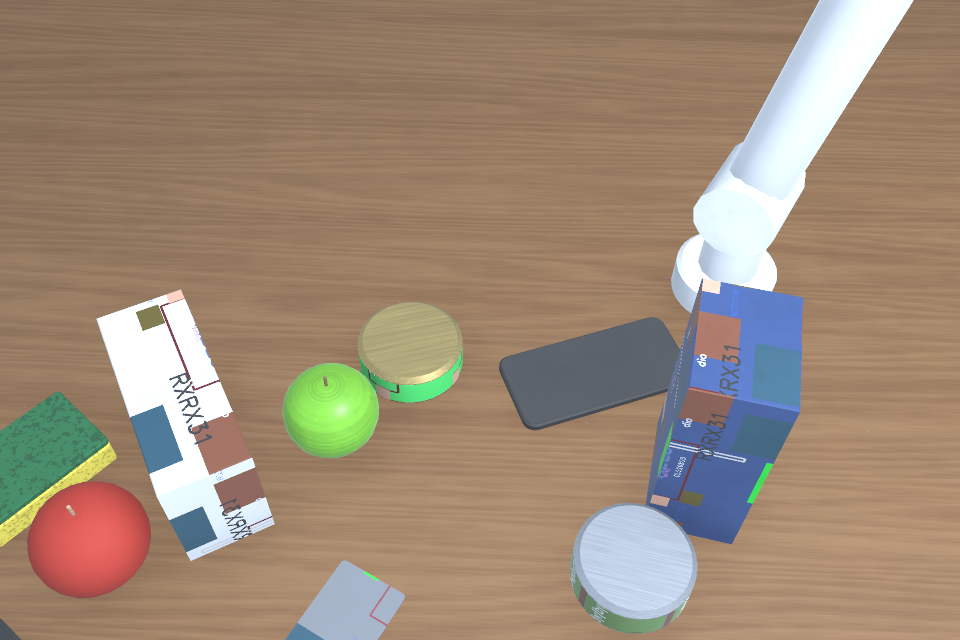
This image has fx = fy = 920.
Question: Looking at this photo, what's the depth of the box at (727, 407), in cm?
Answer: 55.2cm.

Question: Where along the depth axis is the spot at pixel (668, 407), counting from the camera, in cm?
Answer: 66.4cm.

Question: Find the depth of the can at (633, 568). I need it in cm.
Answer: 62.5cm.

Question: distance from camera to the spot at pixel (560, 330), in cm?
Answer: 79.9cm.

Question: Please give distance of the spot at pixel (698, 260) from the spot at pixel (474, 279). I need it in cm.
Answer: 19.9cm.

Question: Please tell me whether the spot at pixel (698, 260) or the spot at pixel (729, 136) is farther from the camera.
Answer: The spot at pixel (729, 136).

